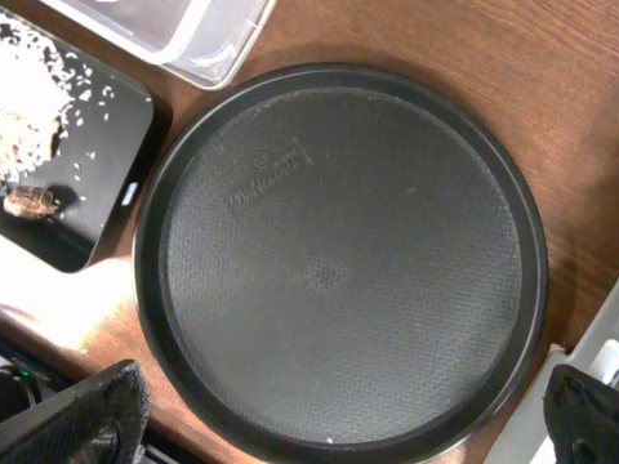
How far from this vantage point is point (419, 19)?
0.346 metres

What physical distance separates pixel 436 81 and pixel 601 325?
0.762 ft

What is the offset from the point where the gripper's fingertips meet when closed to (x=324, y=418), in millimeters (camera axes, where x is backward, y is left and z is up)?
(-297, -7, -140)

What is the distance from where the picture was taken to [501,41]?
333mm

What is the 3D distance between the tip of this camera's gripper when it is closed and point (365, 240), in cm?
27.8

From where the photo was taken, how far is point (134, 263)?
39.9cm

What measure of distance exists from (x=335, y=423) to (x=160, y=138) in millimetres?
310

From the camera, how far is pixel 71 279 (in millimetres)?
443

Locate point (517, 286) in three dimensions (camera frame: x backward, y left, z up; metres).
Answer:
(-0.338, -0.175, -0.046)

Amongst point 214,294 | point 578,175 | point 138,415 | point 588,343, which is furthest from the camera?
point 214,294

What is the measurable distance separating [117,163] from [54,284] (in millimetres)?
146

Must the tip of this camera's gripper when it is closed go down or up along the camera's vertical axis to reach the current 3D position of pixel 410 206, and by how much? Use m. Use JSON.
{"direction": "up", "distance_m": 0.056}

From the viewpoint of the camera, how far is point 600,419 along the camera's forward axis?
0.233ft

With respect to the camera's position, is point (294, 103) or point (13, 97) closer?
point (294, 103)

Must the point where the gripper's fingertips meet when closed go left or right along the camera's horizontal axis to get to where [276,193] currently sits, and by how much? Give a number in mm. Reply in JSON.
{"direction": "left", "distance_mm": 36}

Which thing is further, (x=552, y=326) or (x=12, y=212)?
(x=12, y=212)

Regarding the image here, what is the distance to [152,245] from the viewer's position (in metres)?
0.406

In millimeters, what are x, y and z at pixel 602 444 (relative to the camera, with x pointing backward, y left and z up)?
(-71, -53, -39)

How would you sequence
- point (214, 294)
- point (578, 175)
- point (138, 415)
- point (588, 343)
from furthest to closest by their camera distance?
point (214, 294) > point (578, 175) > point (588, 343) > point (138, 415)

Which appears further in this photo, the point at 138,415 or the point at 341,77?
the point at 341,77

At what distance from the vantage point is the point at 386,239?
363 mm

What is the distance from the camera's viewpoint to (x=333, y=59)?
365mm

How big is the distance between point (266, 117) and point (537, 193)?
0.243m

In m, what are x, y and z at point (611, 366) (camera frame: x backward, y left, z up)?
(-0.272, -0.210, -0.094)

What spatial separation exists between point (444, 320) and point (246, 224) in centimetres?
19.7

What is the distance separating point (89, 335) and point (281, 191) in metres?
0.253

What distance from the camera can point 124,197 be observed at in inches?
15.32
